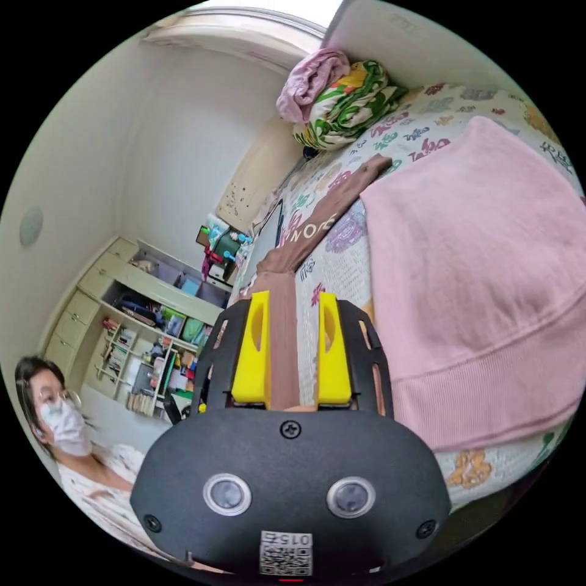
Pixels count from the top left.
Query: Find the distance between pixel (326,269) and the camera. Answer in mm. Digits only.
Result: 398
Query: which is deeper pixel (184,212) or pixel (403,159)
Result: pixel (184,212)
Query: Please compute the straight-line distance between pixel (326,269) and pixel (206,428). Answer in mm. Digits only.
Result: 387
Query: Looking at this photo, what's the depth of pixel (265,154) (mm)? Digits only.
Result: 1609
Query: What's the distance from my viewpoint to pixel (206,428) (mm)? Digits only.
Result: 42
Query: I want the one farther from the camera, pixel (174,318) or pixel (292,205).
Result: pixel (174,318)
